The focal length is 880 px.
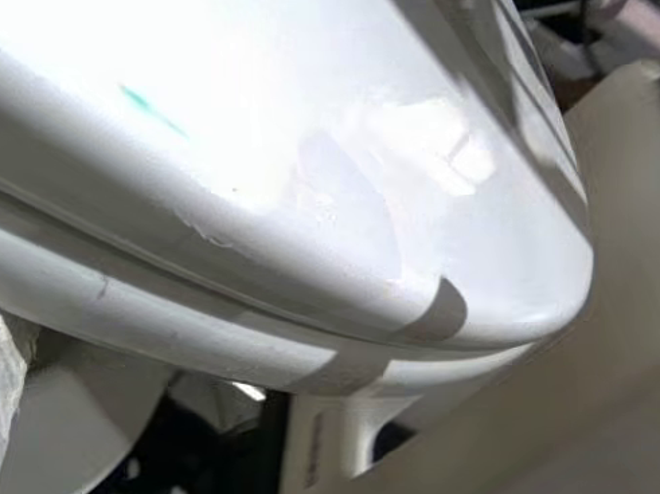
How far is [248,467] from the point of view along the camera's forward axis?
0.501 meters

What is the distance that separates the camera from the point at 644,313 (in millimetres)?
283

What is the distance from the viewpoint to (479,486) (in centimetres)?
30.8

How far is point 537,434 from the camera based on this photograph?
11.69 inches

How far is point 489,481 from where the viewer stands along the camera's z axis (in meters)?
0.306

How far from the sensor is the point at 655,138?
32.7 cm
